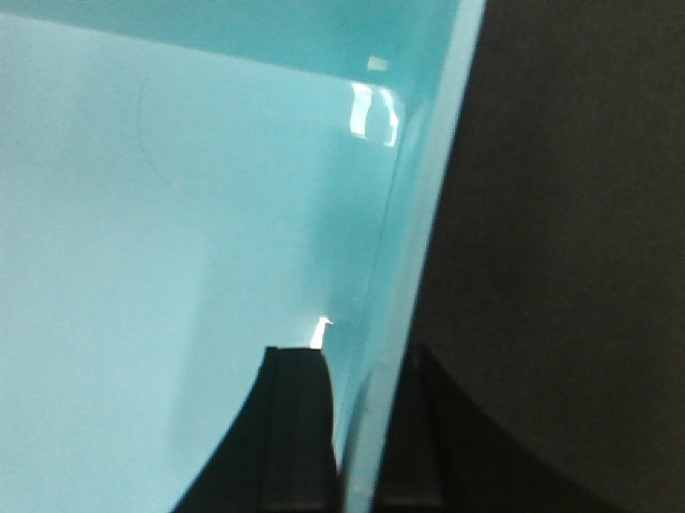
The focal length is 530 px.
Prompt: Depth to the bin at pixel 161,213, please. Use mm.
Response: 196 millimeters

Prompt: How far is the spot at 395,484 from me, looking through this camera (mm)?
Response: 77 millimeters

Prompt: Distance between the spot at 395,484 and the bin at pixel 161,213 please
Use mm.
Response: 148 millimeters

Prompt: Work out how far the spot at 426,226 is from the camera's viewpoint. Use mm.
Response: 140 millimeters

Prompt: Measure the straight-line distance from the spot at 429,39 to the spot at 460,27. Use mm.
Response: 34 millimeters

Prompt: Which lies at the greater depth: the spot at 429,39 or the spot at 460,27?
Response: the spot at 429,39

